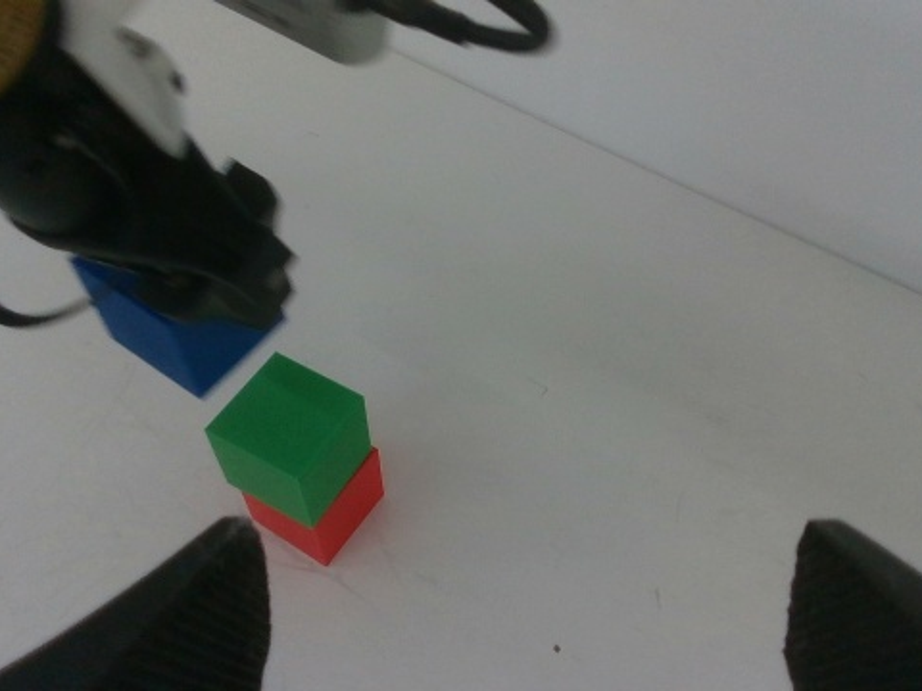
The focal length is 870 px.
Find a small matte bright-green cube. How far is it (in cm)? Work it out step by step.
Position in the image: (289, 430)
Endpoints: (236, 395), (346, 479)
Span in the image = sqrt((346 - 236)**2 + (479 - 395)**2) = 138 px
Actual span ~ 6.4 cm
Depth = focal length * actual span / span in the image = 870 * 6.4 / 138 = 40.3 cm
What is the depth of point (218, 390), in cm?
51.2
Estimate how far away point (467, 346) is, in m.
0.54
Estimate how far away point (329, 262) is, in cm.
57.7
